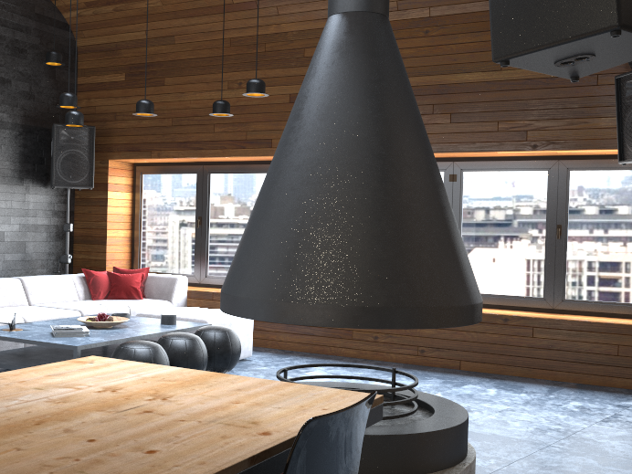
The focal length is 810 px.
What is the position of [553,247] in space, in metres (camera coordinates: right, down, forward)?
(2.13, 0.10, 7.50)

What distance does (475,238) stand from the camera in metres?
7.82

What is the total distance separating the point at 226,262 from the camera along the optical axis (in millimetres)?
9017

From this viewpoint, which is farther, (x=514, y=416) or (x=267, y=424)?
(x=514, y=416)

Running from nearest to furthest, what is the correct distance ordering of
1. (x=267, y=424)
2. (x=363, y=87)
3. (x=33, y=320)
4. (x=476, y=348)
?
(x=267, y=424), (x=363, y=87), (x=33, y=320), (x=476, y=348)

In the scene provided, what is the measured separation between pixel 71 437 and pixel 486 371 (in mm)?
5839

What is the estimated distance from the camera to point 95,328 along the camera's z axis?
6.04m

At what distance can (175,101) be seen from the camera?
8.75 metres

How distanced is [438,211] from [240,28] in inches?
215

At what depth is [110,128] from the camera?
915 cm

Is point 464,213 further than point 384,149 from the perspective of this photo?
Yes

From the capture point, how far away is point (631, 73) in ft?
20.7

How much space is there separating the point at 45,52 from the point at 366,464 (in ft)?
23.4

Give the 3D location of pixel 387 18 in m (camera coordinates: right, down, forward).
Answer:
(0.32, -0.99, 3.71)

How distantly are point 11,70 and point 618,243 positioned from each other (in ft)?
20.6

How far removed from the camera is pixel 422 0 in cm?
751

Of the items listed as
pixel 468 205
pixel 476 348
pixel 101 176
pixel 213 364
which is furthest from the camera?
pixel 101 176

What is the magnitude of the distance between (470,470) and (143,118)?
6435 millimetres

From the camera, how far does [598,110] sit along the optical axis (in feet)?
22.7

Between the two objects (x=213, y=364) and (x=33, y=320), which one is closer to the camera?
(x=213, y=364)

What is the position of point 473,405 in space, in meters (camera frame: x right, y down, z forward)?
(1.12, 1.21, 5.88)

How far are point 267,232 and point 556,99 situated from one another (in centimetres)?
439

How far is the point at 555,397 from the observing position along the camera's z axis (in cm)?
631
